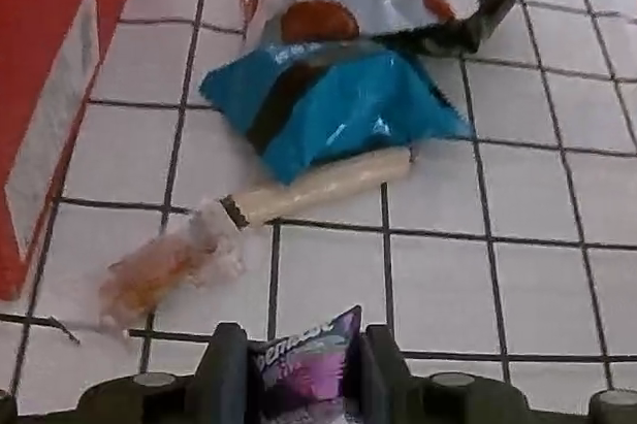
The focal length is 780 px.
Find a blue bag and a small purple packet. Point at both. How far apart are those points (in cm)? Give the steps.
Blue bag: at (330, 111), depth ≈ 25.2 cm
Small purple packet: at (305, 380), depth ≈ 12.5 cm
Gap across the image ≈ 5.3 cm
Depth gap = 25.2 - 12.5 = 12.7 cm
Straight-line distance = √(gap across the image² + depth gap²) = √(5.3² + 12.7²) = 13.8 cm
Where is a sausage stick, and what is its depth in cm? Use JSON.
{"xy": [310, 194], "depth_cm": 25.6}
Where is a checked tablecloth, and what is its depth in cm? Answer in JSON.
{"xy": [568, 297], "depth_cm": 25.3}
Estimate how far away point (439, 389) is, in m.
0.099
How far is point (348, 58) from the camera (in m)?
0.256
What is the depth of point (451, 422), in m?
0.093
